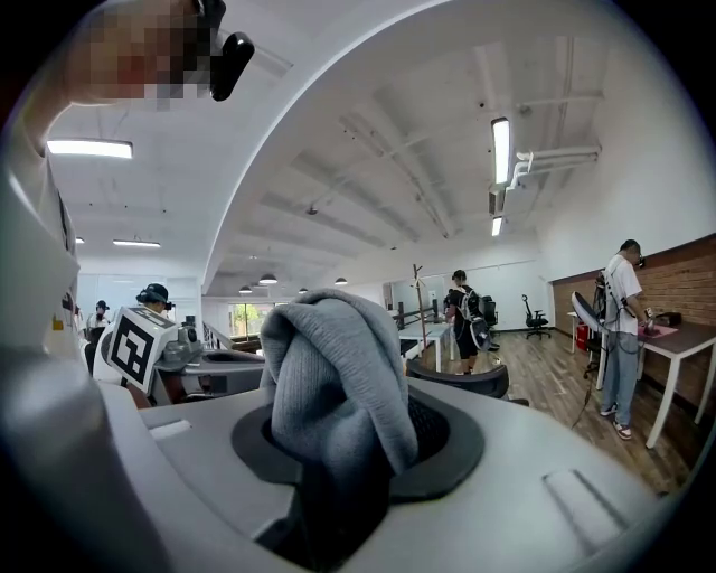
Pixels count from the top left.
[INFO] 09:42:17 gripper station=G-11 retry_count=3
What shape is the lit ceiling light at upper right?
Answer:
It is a long, narrow rectangle.
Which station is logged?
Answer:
Station G-11
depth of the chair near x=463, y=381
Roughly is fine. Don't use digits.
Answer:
forty-one centimetres
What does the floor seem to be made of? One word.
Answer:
Wood
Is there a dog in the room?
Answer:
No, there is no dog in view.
